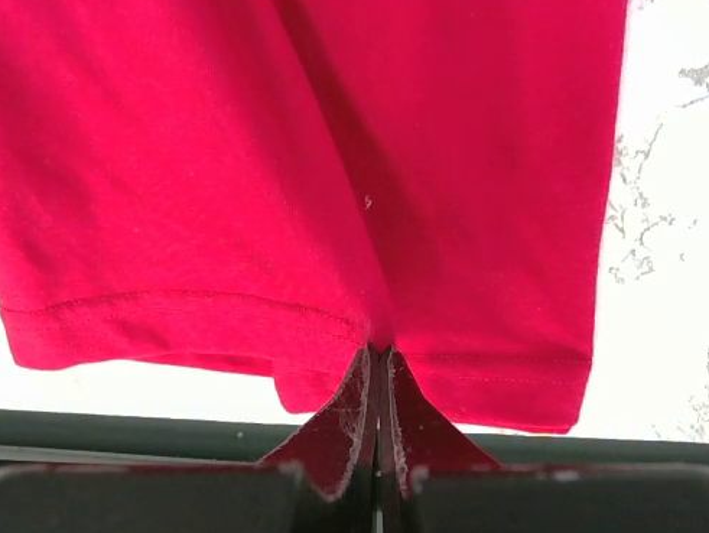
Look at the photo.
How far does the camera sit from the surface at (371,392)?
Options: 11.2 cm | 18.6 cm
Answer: 11.2 cm
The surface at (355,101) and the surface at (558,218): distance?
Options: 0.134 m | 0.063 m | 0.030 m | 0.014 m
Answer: 0.063 m
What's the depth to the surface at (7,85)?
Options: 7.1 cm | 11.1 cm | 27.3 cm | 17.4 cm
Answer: 17.4 cm
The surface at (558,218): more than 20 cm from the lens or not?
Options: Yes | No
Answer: No
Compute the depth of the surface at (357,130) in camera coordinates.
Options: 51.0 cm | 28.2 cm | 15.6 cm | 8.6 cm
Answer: 15.6 cm
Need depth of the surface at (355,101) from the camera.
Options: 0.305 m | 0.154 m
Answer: 0.154 m
